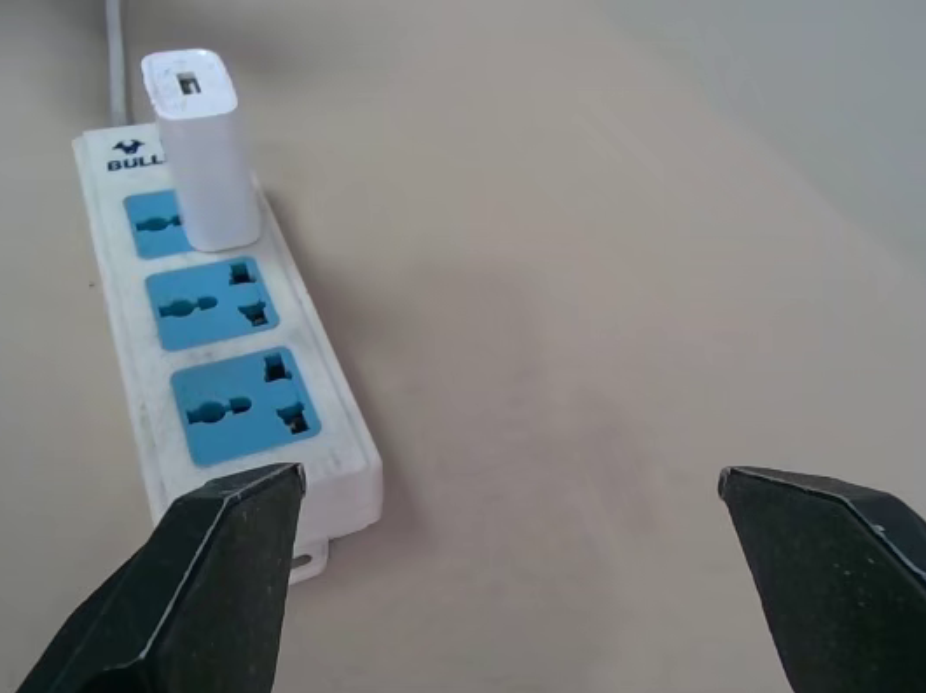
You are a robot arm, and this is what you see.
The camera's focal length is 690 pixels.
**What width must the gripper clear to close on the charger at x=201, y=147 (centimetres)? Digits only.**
2.3

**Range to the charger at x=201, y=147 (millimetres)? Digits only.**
205

